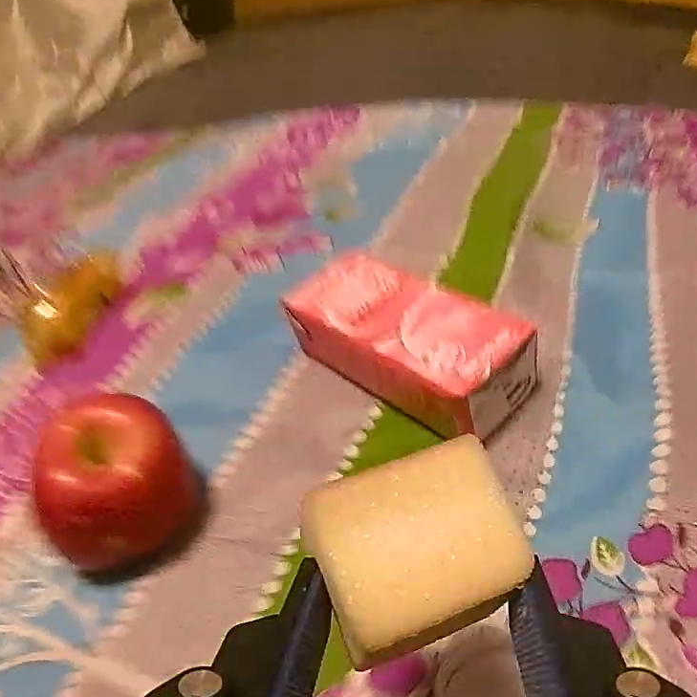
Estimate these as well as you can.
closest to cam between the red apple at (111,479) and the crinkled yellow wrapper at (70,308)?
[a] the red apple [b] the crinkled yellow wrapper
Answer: [a]
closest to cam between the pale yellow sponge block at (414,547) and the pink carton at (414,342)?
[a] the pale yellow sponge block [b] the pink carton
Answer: [a]
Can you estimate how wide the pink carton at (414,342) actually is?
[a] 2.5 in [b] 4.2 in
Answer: [a]
